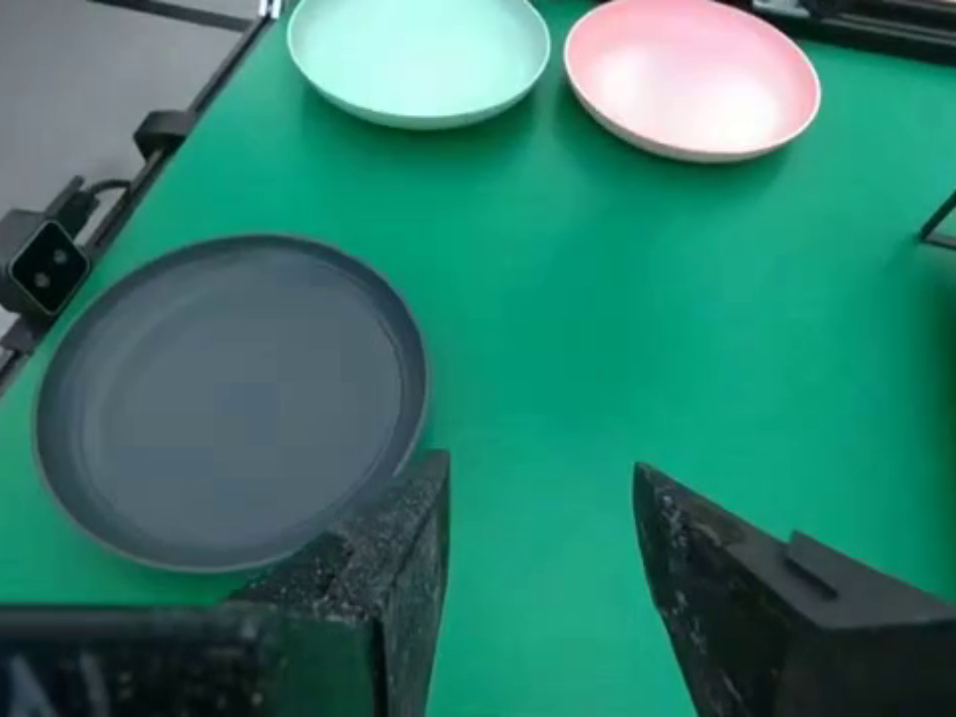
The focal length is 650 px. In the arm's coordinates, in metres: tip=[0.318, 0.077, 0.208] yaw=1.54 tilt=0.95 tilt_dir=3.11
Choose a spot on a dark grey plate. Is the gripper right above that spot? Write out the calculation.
Dark grey plate: at (236, 389)
Spot straight below the gripper: (491, 666)
Error right in the picture ≈ -0.133 m
Error up in the picture ≈ 0.130 m
Picture right, in the arm's axes = (cos(yaw), sin(yaw)) = (cos(1.54), sin(1.54)) = (0.031, 1.000)
Picture up, in the arm's axes = (-sin(yaw), cos(yaw)) = (-1.000, 0.031)
Move = error right × picture right + error up × picture up = -0.133 × (0.031, 1.000) + 0.130 × (-1.000, 0.031) = (-0.134, -0.129) m
Target = tip + move = (0.318, 0.077) + (-0.134, -0.129) = (0.184, -0.052) m
Distance to move = √((-0.134)² + (-0.129)²) = 0.186 m
Lined up (within 0.02 m)? 0.186 ≥ 0.02, so no
